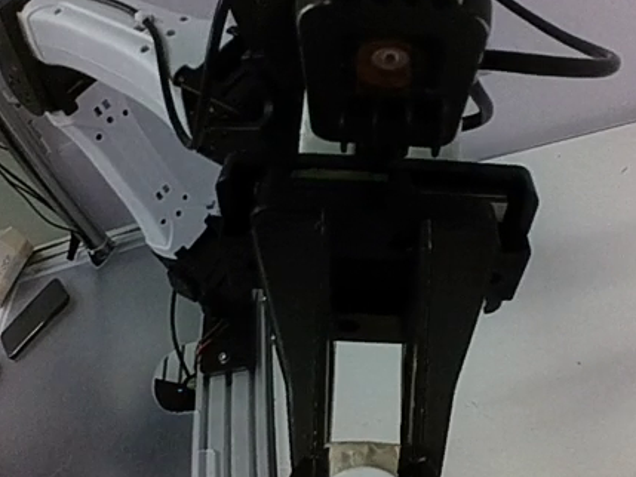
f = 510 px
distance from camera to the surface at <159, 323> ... 68 centimeters
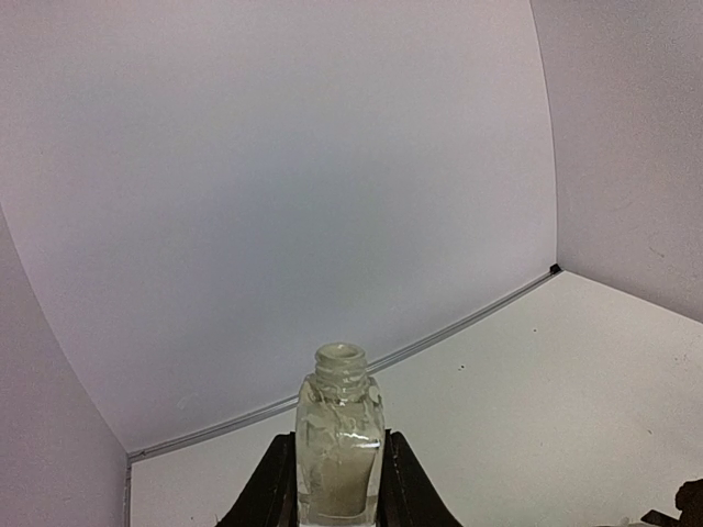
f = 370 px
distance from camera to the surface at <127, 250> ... 52 centimeters
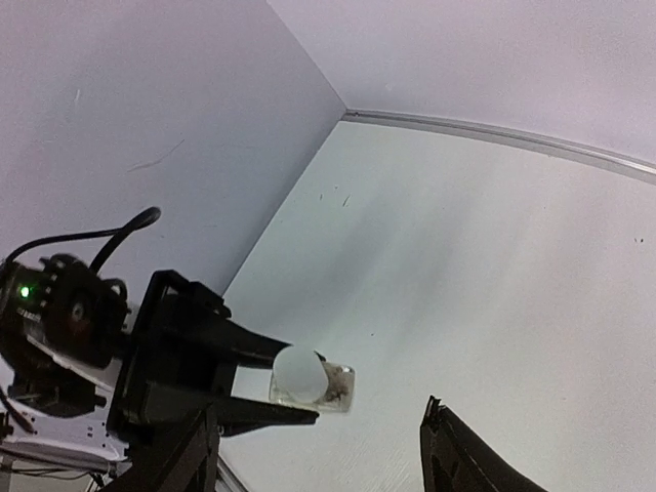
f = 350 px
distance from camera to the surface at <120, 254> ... 56 centimeters
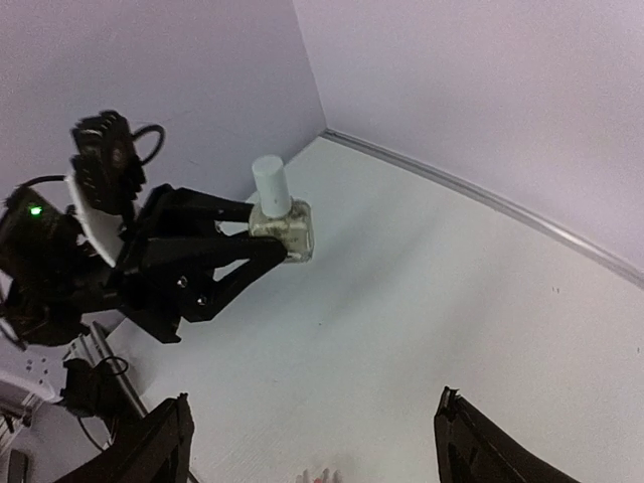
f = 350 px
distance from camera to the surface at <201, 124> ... 63 centimeters
